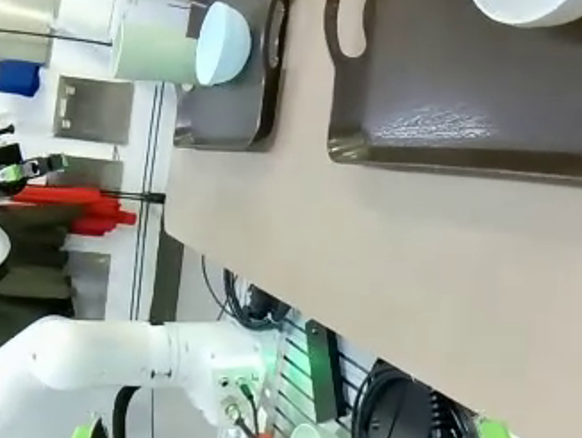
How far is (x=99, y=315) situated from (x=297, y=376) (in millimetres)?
3949

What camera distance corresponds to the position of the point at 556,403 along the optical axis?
36.0 centimetres

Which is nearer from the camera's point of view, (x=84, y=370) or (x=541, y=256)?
(x=541, y=256)

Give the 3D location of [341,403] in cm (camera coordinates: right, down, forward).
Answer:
(7.0, 25.1, 85.9)

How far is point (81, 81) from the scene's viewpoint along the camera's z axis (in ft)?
14.295

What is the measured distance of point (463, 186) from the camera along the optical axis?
0.461m

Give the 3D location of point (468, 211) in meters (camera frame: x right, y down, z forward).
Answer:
(0.127, -0.006, 0.453)

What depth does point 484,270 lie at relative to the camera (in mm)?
433

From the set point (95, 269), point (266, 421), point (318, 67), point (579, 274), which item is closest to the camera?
point (579, 274)

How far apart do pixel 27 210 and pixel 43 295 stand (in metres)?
0.592

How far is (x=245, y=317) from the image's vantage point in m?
1.082

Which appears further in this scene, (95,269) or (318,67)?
(95,269)

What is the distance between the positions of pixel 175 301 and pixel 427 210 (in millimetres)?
4092

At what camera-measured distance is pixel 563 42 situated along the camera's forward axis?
373 millimetres

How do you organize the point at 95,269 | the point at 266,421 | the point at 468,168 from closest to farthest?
1. the point at 468,168
2. the point at 266,421
3. the point at 95,269

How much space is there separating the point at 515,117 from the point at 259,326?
720 mm

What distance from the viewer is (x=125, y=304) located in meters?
4.683

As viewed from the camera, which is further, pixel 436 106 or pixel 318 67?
pixel 318 67

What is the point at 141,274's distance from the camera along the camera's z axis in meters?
4.696

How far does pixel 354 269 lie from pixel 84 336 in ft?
1.746

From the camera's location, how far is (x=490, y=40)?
1.435 ft

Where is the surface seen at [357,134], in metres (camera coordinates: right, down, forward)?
(0.061, -0.077, 0.585)

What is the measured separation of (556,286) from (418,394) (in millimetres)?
351
